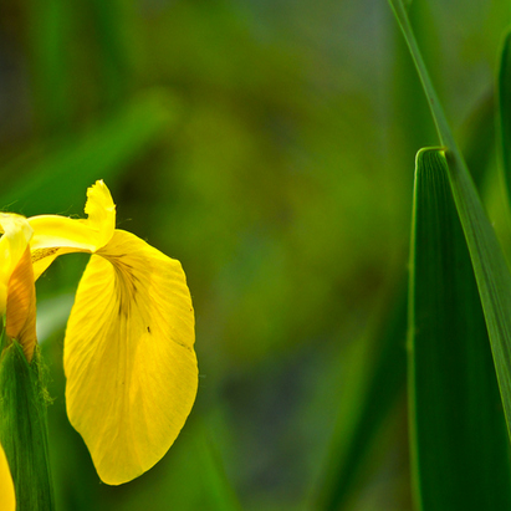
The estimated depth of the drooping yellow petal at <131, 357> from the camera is two hundred seven millimetres.
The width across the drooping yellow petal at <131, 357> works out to twenty-eight millimetres.
